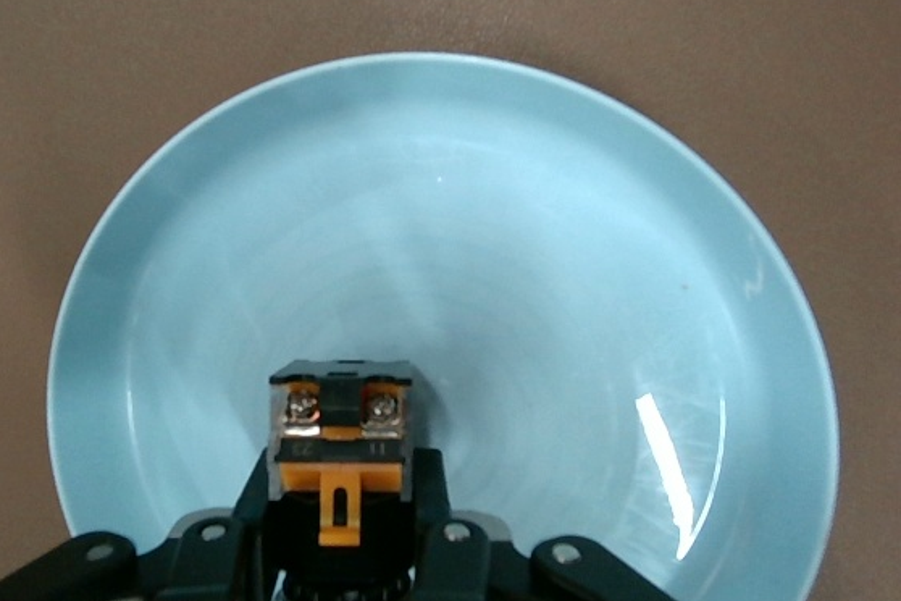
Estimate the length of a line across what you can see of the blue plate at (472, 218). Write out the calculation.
Physical size ~ 17.1 cm
Edge pixels: (78, 264), (830, 389)
Size in pixels = sqrt((830 - 78)**2 + (389 - 264)**2) = 762 px
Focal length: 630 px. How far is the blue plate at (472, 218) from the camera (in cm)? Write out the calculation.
Distance = focal length * physical size / size in pixels = 630 * 17.1 / 762 = 14.1 cm
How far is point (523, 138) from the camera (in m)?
0.14
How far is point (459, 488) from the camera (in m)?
0.16
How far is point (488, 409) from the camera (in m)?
0.16
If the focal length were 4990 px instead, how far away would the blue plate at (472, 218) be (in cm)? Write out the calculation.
Distance = focal length * physical size / size in pixels = 4990 * 17.1 / 762 = 112.0 cm
